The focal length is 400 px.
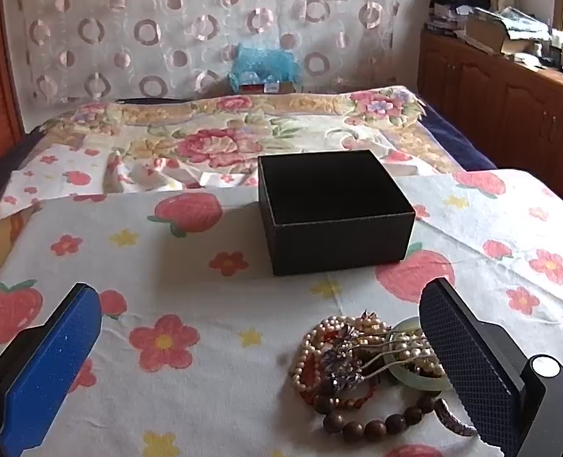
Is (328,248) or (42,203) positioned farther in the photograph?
(42,203)

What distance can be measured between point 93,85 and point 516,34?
2198 mm

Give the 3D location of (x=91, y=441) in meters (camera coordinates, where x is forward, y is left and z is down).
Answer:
(0.213, 0.120, 0.146)

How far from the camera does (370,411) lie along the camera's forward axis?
0.244m

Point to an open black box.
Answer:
(336, 212)

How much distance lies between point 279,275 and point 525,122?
5.164 feet

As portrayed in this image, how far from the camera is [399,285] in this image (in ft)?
1.123

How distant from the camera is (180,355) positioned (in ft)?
0.918

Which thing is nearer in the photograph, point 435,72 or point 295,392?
point 295,392

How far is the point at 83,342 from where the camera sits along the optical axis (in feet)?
0.324

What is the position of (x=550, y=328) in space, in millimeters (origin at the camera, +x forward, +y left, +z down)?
(286, -238, 97)

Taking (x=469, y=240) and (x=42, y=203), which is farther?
(x=42, y=203)

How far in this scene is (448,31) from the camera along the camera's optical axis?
6.248 ft

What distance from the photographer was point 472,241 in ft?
1.275

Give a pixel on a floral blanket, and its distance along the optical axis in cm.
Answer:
[236, 135], 126.7 cm

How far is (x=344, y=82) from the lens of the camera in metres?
2.132

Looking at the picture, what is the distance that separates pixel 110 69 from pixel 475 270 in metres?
2.116

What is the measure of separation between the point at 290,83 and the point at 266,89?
6.20 inches

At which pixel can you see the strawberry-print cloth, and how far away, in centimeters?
(198, 412), 24.2 centimeters

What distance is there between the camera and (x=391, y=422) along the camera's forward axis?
22.9 centimetres
